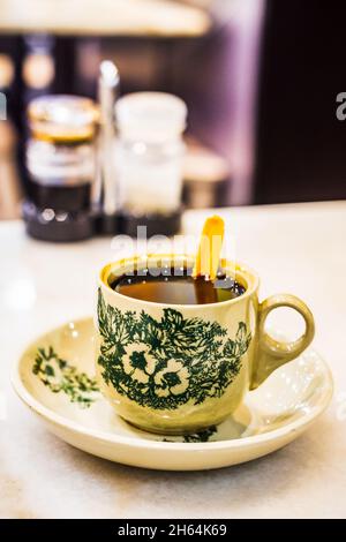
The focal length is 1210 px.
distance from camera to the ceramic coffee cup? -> 0.536 m
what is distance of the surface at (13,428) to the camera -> 0.573 m
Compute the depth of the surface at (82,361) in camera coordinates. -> 0.625 m
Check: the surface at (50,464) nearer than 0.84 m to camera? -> yes
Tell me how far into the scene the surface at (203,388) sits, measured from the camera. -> 0.544 m
